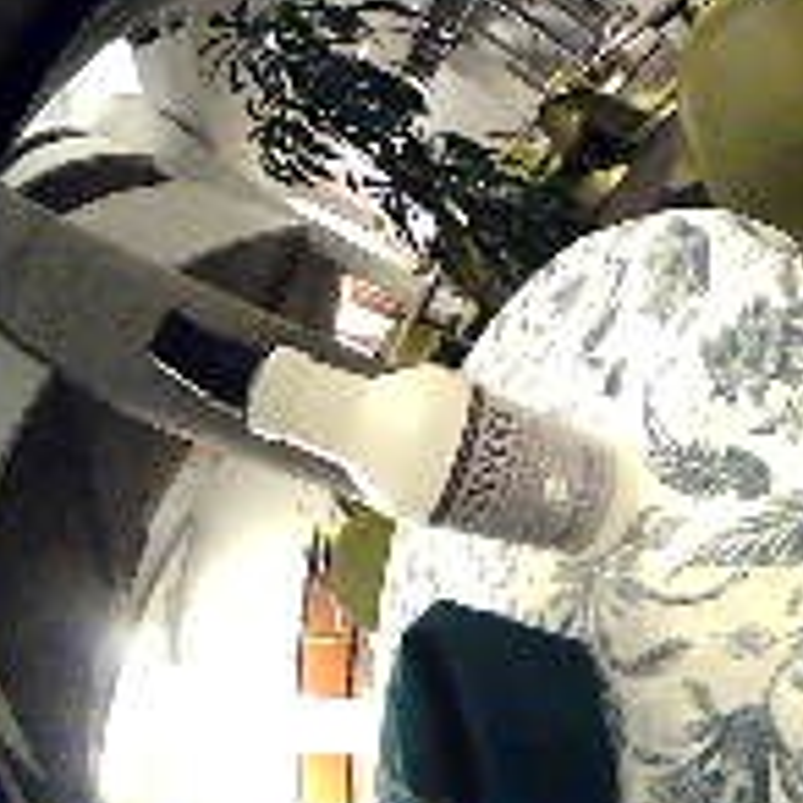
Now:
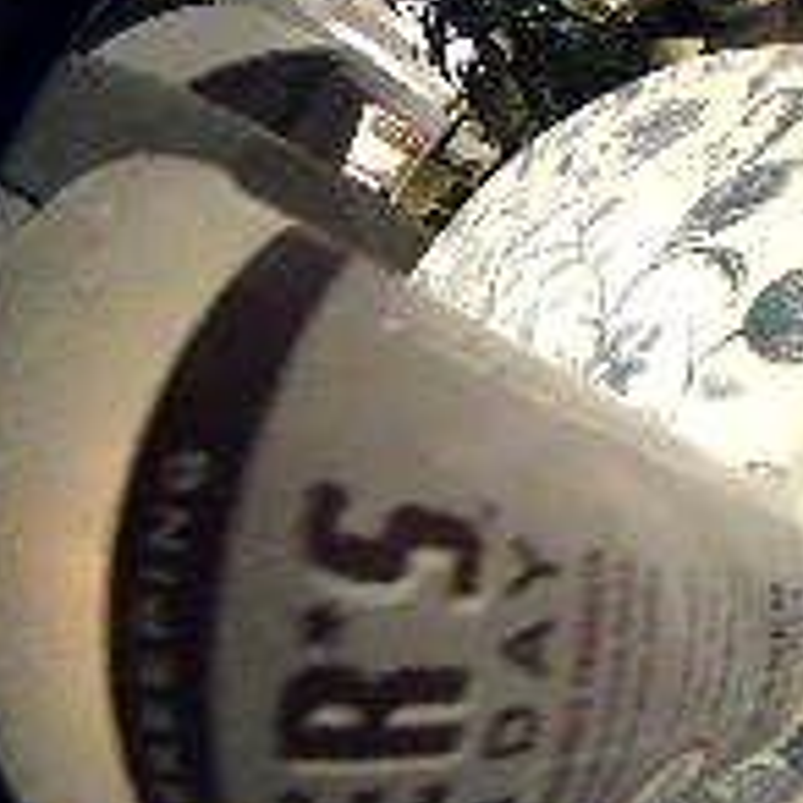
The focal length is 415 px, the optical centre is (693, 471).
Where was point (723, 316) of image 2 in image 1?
[595, 386]
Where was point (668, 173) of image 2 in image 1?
[573, 322]
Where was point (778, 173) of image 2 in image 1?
[614, 311]
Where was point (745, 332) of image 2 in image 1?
[604, 390]
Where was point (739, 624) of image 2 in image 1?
[570, 456]
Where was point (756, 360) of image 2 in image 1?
[607, 399]
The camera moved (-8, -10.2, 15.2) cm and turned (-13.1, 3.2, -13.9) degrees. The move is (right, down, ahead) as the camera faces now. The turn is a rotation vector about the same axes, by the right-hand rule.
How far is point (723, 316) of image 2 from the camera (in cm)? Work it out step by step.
In image 1: (595, 386)
Lens distortion: small
With the camera's turn undone = (595, 386) rotated by (13.1, -3.2, 13.9) degrees = (599, 252)
Parallax in x = 599 - 723 = -124 px
Pixels from centre = 599 - 693 = -94 px
Depth = (focal length · move right - pixels from centre · move ahead) / parallax = (415 · (-8) - (-94) · 15.2) / (-124) = (-3320 - (-1428.8)) / (-124) = -1891.2 / (-124) = 15.3 cm
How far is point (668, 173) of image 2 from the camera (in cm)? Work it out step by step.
In image 1: (573, 322)
Lens distortion: too large to triangulate
Depth by eye ≈ 19.8 cm
